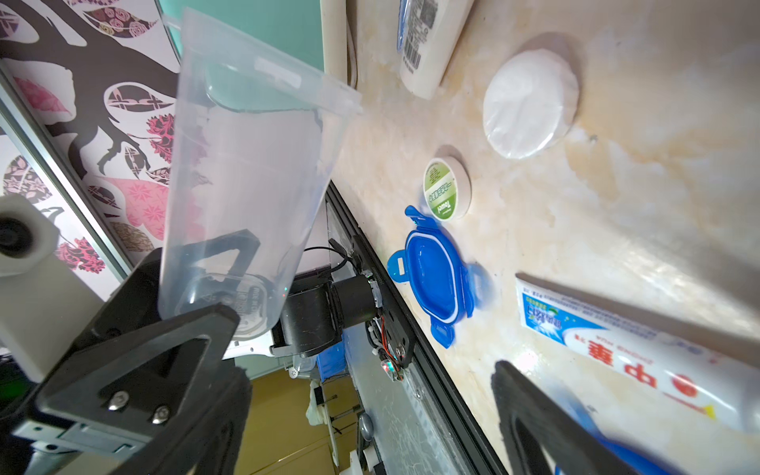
Along the hand's own axes, what displacement gets it to the bottle seen at (434, 23)?
A. left 34 mm; down 117 mm; forward 120 mm
B. right 34 mm; up 117 mm; forward 120 mm
C. left 34 mm; up 117 mm; forward 120 mm
D. right 34 mm; down 117 mm; forward 120 mm
B
Is the toothpaste tube seen at (663, 360) higher or lower than the gripper's aim point in the wrist camera, and by what distance in mm? Roughly is fine.
Up 7 mm.
Please report the left/right offset of the toothpaste tube seen at (663, 360) from the gripper.
A. right 102 mm
B. left 102 mm
A
what's the side-to-side gap from the fingers to the blue lid seen at (428, 266)
A. left 55 mm
B. right 55 mm
B
Would a 300 mm advance of the TCP along its approach vector fall short of the blue lid seen at (428, 266)?
A. Yes
B. No
B
